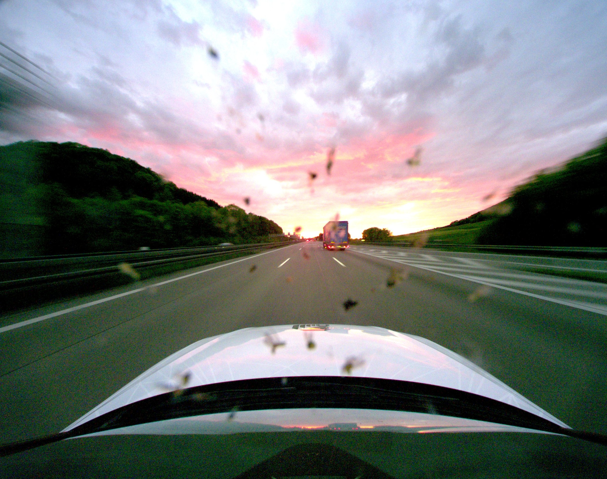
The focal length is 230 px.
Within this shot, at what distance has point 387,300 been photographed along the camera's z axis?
5542 millimetres

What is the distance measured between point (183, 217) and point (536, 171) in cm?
7332

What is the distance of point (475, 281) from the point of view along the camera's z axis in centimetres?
768

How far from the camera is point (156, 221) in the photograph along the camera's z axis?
5490cm

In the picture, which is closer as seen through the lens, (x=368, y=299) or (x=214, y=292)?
(x=368, y=299)

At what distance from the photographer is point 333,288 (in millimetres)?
6970

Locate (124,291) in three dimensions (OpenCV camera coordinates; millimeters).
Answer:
(-5754, 1661, 7126)

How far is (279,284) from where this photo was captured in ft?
25.6

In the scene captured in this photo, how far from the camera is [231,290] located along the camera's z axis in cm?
702

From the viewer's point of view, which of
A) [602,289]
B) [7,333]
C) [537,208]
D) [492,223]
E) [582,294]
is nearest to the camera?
[7,333]

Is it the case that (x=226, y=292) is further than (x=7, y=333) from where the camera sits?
Yes

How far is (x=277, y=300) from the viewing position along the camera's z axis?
19.4ft

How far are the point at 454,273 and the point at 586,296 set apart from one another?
4.01 meters

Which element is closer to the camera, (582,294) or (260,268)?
(582,294)

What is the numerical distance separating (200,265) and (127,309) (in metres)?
10.1

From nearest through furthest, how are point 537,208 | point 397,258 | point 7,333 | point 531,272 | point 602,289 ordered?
1. point 7,333
2. point 602,289
3. point 531,272
4. point 397,258
5. point 537,208

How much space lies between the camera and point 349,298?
570cm

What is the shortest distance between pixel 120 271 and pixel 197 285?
10.0 ft

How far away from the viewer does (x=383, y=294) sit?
241 inches

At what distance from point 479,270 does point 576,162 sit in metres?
17.1

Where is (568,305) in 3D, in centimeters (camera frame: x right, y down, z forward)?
(556, 142, 484)

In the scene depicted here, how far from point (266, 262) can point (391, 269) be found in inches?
323

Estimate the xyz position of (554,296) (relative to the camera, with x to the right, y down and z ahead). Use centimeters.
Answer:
(614, 143, 566)
